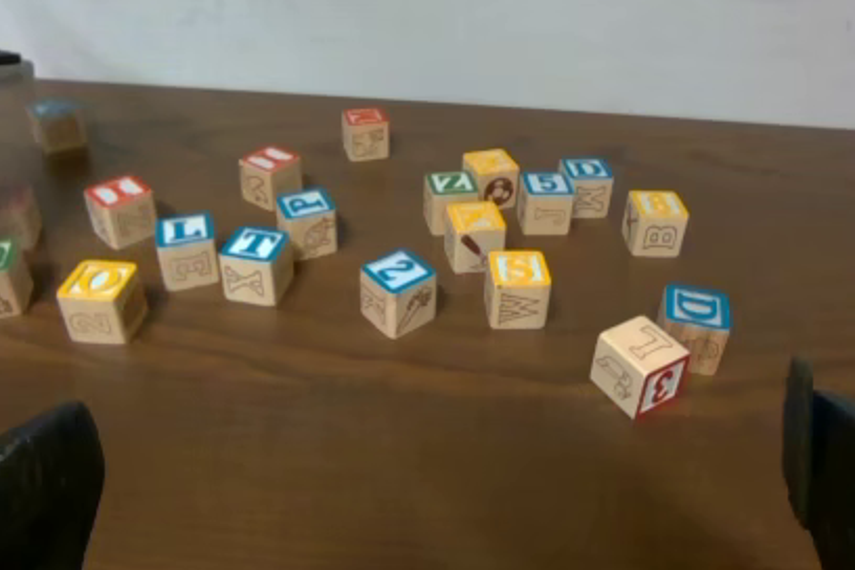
**Question:** Would the wooden cube seen at [638, 374] be too wide to fit between fingers spread 2cm apart? (yes/no)
**Answer:** Yes

**Question:** Is the yellow-faced cube seen at [656, 216] over 7cm wide? (yes/no)
**Answer:** No

**Question:** In camera terms, the target is the yellow-faced cube seen at [656, 216]: what left/right, up/down and forward/back move should the wooden cube seen at [638, 374] make to get there? Answer in centimetres. A rough figure will do. Positive means left and up and forward.
**Answer:** -4, +7, +10

